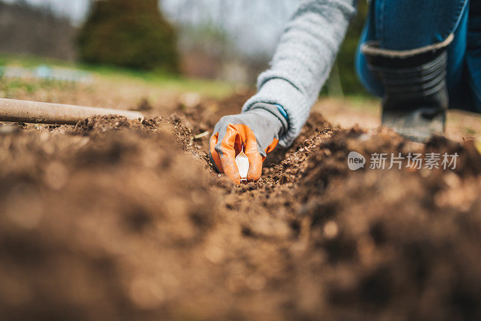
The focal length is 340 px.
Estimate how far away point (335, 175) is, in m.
0.33
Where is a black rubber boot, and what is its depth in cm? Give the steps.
Position in the image: (412, 89)
Endpoints: (400, 51), (428, 138)
Size in pixels = sqrt((428 - 400)^2 + (138 - 51)^2) = 91 px
Physical size: about 17.5 cm
Distance from the camera = focal length * physical size / size in pixels = 340 * 17.5 / 91 = 65.4 cm
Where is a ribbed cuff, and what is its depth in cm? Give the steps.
Position in the image: (287, 103)
Endpoints: (265, 82), (301, 130)
Size in pixels = sqrt((301 - 265)^2 + (130 - 82)^2) = 60 px
Physical size: about 9.2 cm
Distance from the camera = focal length * physical size / size in pixels = 340 * 9.2 / 60 = 52.1 cm
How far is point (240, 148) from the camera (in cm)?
44.8
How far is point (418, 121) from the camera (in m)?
0.69
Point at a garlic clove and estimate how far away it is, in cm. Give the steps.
Position in the image: (242, 165)
Endpoints: (241, 151), (244, 180)
Size in pixels = sqrt((244 - 241)^2 + (180 - 151)^2) = 29 px
Physical size: about 3.6 cm
Distance from the camera = focal length * physical size / size in pixels = 340 * 3.6 / 29 = 42.2 cm
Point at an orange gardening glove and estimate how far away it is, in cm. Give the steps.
Position in the image: (247, 139)
Endpoints: (215, 169), (281, 107)
Size in pixels = sqrt((281 - 215)^2 + (169 - 107)^2) = 91 px
Physical size: about 11.6 cm
Distance from the camera = focal length * physical size / size in pixels = 340 * 11.6 / 91 = 43.3 cm
